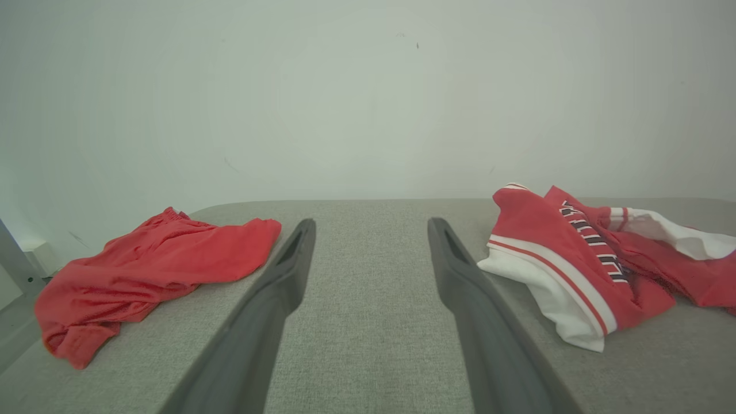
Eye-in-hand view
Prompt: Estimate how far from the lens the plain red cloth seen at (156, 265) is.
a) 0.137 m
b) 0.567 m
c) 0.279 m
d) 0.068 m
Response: c

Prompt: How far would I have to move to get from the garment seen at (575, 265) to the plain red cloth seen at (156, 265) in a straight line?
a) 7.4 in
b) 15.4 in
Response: b

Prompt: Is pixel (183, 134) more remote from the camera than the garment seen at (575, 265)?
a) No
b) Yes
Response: b

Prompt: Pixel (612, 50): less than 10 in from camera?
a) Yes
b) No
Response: b

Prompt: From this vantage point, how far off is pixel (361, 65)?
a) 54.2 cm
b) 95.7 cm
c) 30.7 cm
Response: a

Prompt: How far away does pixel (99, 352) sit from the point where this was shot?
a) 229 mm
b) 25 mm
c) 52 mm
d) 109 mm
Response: a

